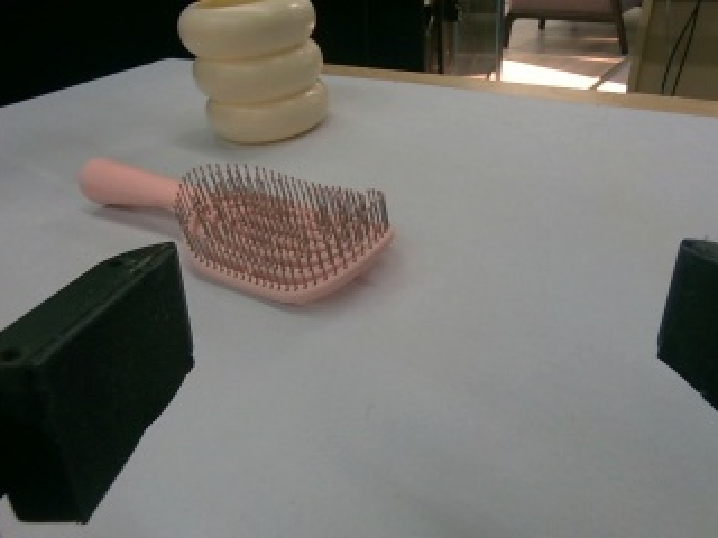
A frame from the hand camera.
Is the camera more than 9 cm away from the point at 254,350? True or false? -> true
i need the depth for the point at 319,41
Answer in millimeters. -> ~1445 mm
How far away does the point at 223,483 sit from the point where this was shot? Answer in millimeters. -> ~160 mm
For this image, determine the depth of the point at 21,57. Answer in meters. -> ~1.107 m
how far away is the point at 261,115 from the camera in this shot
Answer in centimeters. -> ~38.5 cm
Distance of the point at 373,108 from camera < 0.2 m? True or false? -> false
